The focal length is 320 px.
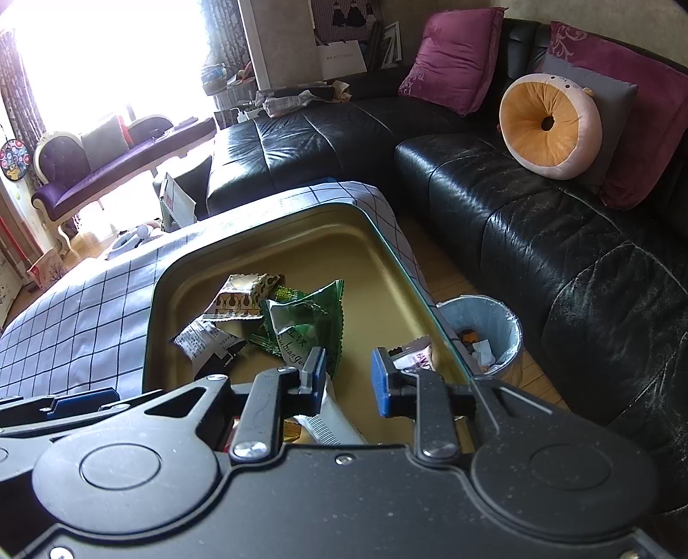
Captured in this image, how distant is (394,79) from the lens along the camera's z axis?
1602mm

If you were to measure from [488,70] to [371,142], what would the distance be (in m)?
0.706

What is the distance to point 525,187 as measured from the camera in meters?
0.736

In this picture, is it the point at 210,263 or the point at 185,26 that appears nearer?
the point at 210,263

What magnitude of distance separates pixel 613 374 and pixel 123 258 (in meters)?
0.775

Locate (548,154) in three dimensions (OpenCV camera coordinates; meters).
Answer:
(0.550, -0.347, 0.712)

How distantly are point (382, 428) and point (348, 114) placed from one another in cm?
141.0

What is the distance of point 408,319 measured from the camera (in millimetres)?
227

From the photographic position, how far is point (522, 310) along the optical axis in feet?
2.183

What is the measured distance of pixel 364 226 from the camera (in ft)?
0.917

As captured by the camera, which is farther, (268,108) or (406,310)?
(268,108)

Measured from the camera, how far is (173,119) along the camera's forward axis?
219.1 cm

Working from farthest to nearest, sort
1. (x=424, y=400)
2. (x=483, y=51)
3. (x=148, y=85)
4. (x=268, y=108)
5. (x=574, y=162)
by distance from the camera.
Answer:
(x=148, y=85), (x=268, y=108), (x=483, y=51), (x=574, y=162), (x=424, y=400)

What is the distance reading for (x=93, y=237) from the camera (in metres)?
1.991

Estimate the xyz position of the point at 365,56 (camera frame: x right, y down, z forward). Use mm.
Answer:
(115, -1477, 1742)

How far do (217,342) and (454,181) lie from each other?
0.800 m

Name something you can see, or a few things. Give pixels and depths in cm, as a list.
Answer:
- pale packet [415,354]: 20.2 cm
- white paper bag [341,58]: 169.4 cm
- lined bin [486,326]: 67.1 cm
- black leather sofa [537,224]: 62.5 cm

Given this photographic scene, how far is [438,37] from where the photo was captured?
124.2 cm
